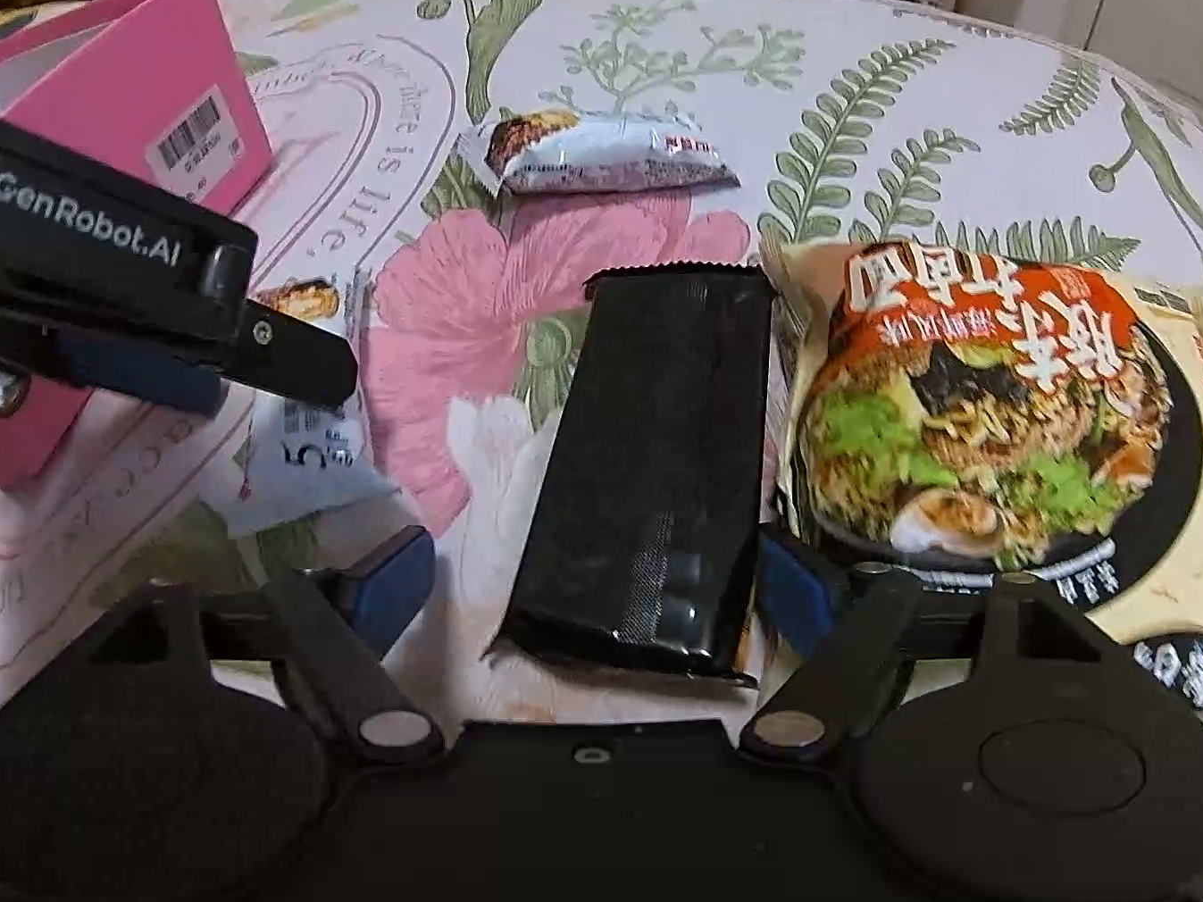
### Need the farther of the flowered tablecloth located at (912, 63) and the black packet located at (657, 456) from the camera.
flowered tablecloth

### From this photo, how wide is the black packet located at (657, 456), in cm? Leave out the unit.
4.7

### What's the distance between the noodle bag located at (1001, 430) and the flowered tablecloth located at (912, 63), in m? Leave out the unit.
0.284

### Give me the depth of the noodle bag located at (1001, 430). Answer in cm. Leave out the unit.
13.1

